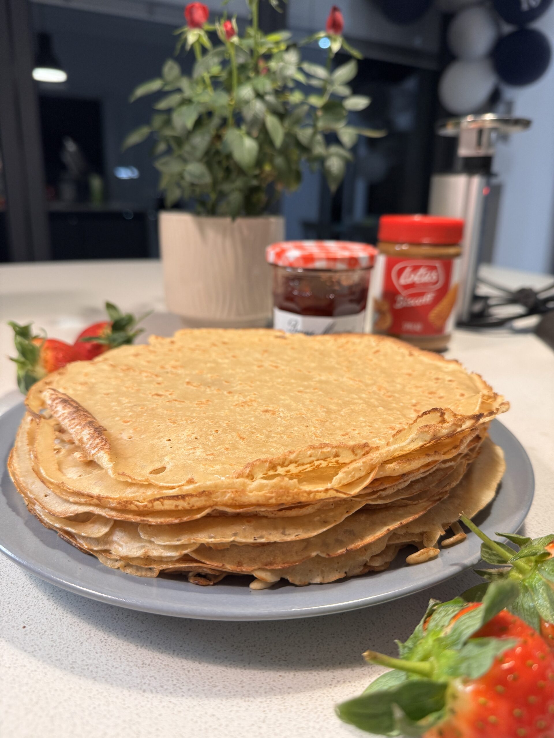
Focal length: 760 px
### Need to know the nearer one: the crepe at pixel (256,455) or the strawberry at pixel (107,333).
the crepe

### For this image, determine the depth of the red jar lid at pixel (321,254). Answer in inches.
~23 in

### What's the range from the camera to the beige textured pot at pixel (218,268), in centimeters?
~67 cm

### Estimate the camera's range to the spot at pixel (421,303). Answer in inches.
~25 in

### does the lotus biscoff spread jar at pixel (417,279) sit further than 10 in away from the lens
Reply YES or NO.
YES

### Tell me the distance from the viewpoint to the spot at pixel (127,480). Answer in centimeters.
~36 cm

